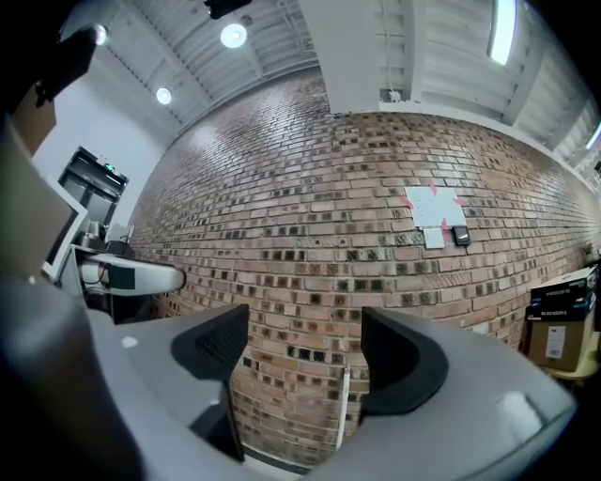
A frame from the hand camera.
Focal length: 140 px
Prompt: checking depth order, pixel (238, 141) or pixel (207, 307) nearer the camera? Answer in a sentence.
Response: Of pixel (238, 141) and pixel (207, 307), the lower depth value goes to pixel (207, 307).

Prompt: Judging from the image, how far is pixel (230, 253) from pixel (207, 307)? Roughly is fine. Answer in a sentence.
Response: A straight line from pixel (230, 253) to pixel (207, 307) would be 36 centimeters long.

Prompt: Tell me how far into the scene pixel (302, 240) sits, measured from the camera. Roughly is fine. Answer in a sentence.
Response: Pixel (302, 240) is at a depth of 65 centimeters.

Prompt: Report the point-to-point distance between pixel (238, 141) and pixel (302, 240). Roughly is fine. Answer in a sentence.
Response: The real-world distance between pixel (238, 141) and pixel (302, 240) is approximately 133 centimeters.

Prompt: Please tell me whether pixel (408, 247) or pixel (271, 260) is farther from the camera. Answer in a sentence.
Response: Of pixel (408, 247) and pixel (271, 260), the camera is farther from pixel (271, 260).

